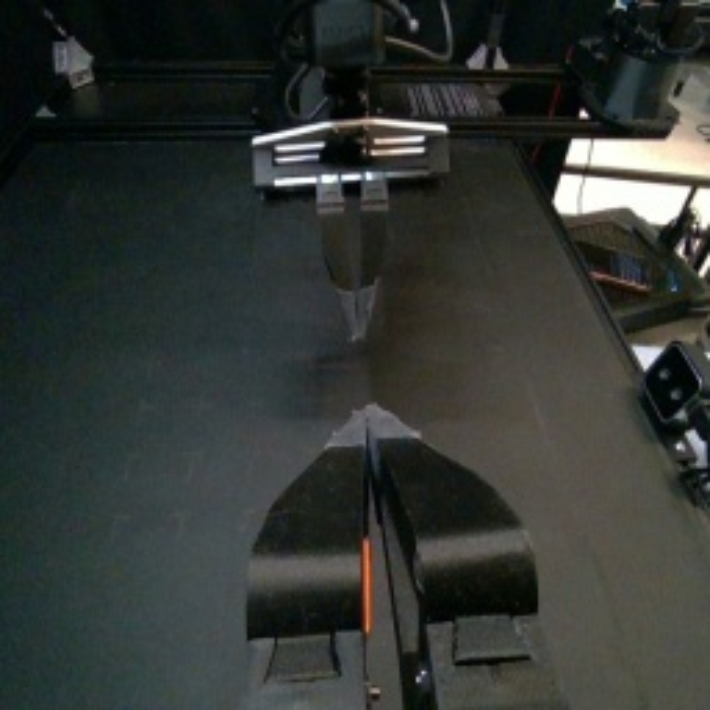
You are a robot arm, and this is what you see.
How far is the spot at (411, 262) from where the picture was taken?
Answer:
approx. 528 millimeters
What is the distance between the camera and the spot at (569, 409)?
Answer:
approx. 416 millimeters
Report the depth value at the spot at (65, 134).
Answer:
approx. 651 millimeters
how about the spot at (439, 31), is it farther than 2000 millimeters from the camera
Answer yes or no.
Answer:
no
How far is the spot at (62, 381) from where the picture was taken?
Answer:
approx. 407 millimeters
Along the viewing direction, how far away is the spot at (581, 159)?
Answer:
approx. 1379 millimeters
